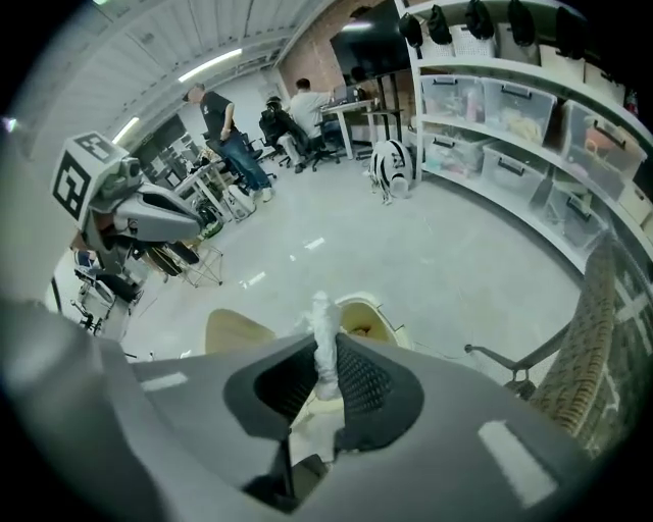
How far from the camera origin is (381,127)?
175.0cm

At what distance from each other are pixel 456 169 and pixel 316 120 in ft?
5.748

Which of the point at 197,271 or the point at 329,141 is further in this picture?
the point at 329,141

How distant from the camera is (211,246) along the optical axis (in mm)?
1600

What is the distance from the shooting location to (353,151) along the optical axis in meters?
2.095

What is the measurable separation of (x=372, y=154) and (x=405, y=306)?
1223mm

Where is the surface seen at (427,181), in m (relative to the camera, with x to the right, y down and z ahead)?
(0.907, -0.726, 1.222)

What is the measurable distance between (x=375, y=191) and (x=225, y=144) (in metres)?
1.990

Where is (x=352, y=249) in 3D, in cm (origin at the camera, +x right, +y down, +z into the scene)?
(13.9, -6.1, 97.3)

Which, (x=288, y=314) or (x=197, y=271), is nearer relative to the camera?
(x=288, y=314)

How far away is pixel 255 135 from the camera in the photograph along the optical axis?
3.352m

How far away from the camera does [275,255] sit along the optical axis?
1.143m

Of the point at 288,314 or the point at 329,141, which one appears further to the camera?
the point at 329,141

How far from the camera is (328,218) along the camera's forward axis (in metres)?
1.239

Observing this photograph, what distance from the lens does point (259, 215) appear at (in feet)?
5.430

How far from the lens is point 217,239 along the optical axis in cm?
165.2

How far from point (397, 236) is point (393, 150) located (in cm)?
68.9

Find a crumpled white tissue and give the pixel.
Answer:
(321, 317)
